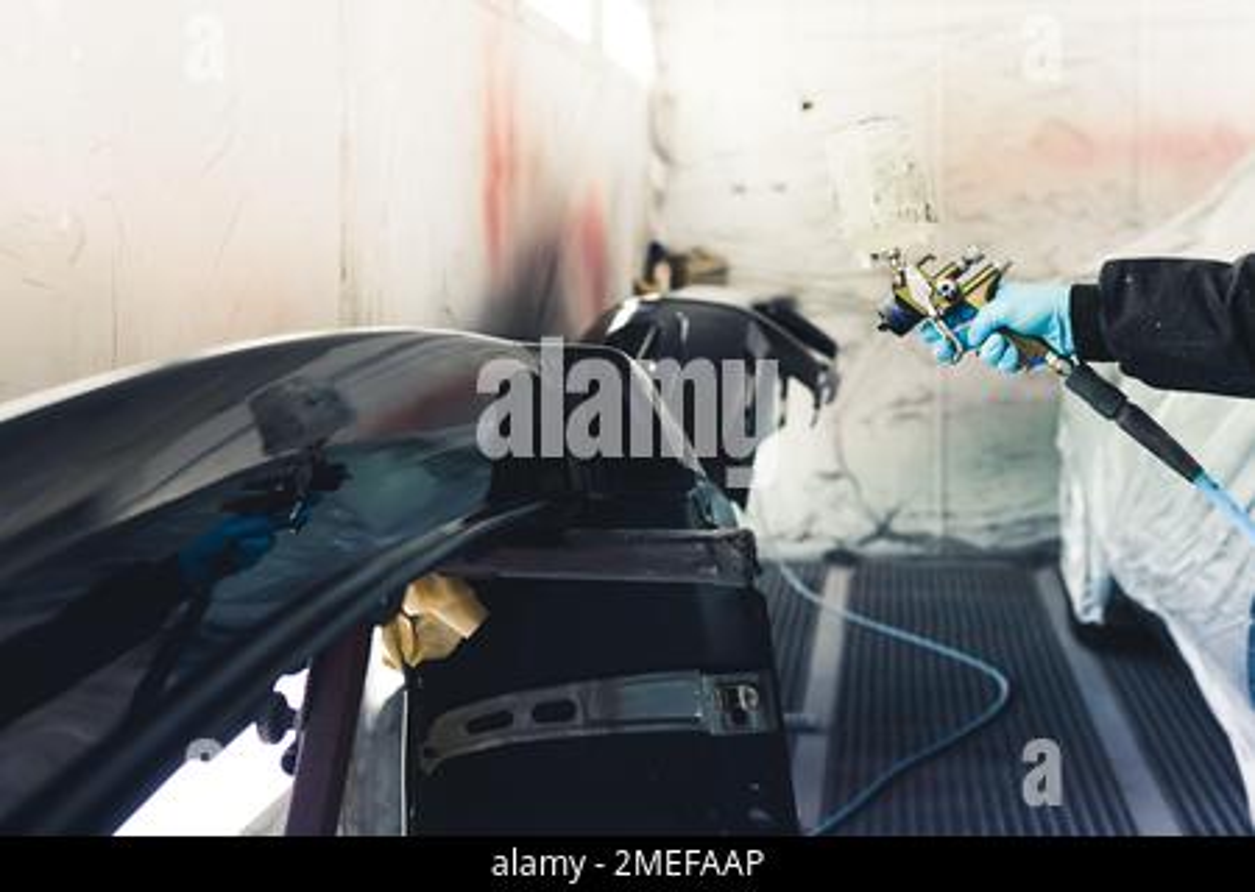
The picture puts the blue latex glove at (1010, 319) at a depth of 6 ft.
